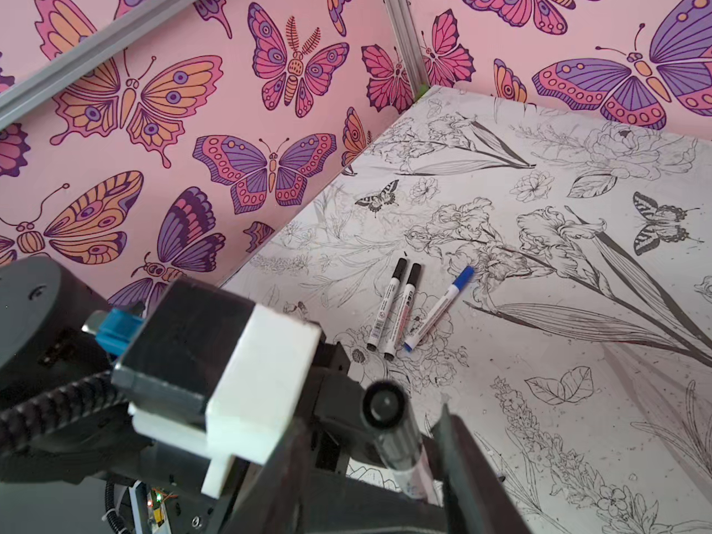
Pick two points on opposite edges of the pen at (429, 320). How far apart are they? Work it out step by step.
True span ~ 13.6 cm
Edge pixels: (406, 349), (472, 268)
Span in pixels = sqrt((472 - 406)**2 + (349 - 268)**2) = 104 px
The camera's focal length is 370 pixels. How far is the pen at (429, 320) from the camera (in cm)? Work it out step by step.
Depth = focal length * true span / span in pixels = 370 * 13.6 / 104 = 48.4 cm
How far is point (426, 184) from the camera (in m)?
0.664
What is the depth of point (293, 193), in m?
0.816
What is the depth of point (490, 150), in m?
0.655
